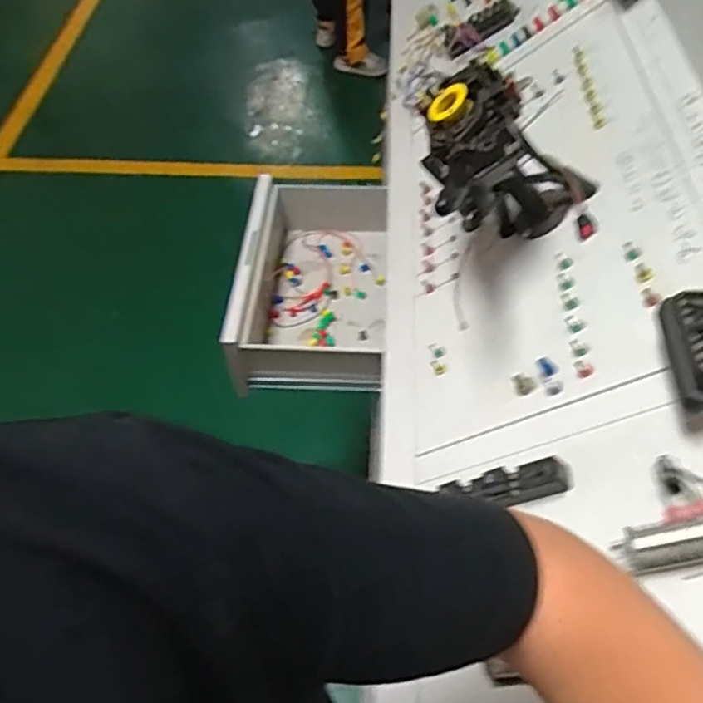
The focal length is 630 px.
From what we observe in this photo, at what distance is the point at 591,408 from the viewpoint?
2.078 feet

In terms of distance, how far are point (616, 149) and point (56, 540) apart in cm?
76.1

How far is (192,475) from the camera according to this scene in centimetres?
26.4

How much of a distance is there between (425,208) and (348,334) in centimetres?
26.6

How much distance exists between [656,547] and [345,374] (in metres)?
0.577

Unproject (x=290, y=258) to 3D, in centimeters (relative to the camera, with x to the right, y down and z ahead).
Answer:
(-12.0, -18.4, 124.9)

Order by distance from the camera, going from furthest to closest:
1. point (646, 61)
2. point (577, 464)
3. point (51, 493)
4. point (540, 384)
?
point (646, 61), point (540, 384), point (577, 464), point (51, 493)

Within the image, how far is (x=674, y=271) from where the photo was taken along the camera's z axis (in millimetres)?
640

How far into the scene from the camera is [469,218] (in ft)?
2.304

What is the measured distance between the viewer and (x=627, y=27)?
2.827ft

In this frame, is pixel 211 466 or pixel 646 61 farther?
pixel 646 61

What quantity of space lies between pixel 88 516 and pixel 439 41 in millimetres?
1173

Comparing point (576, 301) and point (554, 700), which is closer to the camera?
point (554, 700)

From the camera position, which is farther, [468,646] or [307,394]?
[307,394]

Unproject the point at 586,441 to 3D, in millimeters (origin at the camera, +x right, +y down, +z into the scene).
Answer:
(229, 88, 619)

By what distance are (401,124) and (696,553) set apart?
0.968 m

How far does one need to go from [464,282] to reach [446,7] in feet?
2.451

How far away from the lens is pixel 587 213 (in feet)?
2.477

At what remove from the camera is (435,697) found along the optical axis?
0.583 m

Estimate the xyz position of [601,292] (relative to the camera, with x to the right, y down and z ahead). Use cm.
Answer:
(26.9, -6.3, 68.4)

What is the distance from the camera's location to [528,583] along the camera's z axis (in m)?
0.326

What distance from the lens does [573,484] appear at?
608 millimetres

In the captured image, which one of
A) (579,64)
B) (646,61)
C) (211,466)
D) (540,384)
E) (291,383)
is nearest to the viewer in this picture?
(211,466)
